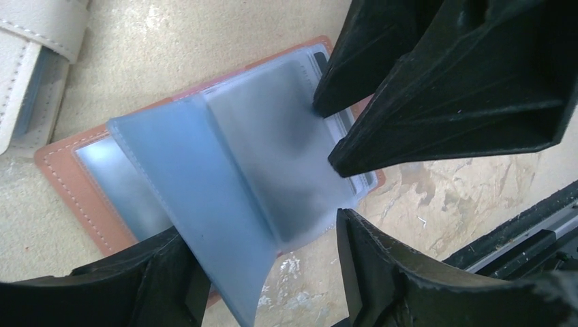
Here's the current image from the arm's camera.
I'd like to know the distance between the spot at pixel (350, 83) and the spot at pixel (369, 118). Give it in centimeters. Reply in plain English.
The spot at pixel (369, 118) lies at a distance from the spot at pixel (350, 83) of about 4.5 centimeters.
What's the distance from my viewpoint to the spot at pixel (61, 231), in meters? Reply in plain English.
From where the picture was taken, the spot at pixel (61, 231) is about 0.128 meters away.
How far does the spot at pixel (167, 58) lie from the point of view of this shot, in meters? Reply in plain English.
From the viewpoint of this photo, the spot at pixel (167, 58) is 0.144 meters away.
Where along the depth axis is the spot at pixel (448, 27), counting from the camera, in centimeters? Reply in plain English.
In this image, the depth of the spot at pixel (448, 27) is roughly 7.7 centimeters.
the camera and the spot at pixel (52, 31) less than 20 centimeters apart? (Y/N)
Y
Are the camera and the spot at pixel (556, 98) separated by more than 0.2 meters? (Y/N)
N
